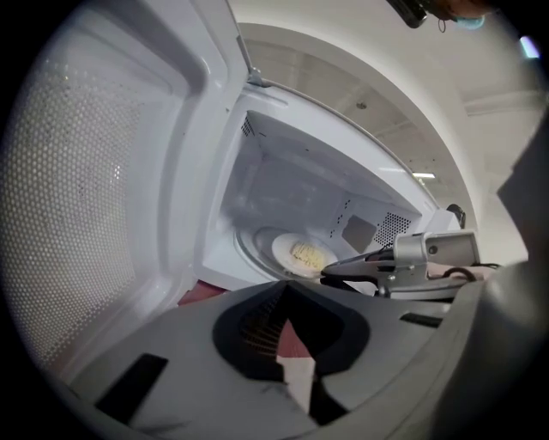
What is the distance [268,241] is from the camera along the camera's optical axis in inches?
10.10

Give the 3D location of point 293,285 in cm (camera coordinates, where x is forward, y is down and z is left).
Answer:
(9.2, 5.3, -0.9)

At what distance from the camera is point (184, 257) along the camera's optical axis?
0.10 meters

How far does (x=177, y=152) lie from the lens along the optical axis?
0.06 meters

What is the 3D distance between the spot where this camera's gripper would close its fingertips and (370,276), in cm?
9.7

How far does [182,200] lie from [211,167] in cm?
3.8

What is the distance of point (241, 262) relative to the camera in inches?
6.78

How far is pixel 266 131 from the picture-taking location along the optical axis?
13.8cm

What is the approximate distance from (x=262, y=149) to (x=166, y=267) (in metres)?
0.28

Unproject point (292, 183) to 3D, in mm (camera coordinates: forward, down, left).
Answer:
(362, -96, -28)

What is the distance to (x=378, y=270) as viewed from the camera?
0.12 metres

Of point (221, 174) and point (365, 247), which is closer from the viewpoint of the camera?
point (221, 174)

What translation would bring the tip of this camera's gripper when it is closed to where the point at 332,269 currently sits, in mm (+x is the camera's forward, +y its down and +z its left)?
(65, 23, -65)

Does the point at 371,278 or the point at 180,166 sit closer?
the point at 180,166

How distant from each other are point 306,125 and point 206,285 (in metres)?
0.23

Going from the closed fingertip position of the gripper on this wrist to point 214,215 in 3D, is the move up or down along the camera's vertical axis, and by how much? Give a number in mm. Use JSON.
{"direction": "up", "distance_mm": 55}

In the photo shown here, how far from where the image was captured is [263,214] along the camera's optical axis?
1.240 feet

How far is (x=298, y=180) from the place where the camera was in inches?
14.19

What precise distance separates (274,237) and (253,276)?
130mm

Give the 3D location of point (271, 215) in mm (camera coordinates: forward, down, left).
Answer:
(382, -5, 32)

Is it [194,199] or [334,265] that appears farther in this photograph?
[334,265]

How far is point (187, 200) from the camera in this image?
0.09 m

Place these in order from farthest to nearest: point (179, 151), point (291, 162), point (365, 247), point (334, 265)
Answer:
point (291, 162) > point (365, 247) > point (334, 265) > point (179, 151)

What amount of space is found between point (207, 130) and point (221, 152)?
1.24 inches

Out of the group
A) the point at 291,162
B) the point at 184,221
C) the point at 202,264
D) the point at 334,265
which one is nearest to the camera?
the point at 184,221

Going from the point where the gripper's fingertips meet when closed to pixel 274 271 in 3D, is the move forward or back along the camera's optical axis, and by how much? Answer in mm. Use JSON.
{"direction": "forward", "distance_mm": 65}

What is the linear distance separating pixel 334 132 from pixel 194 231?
6.40 inches
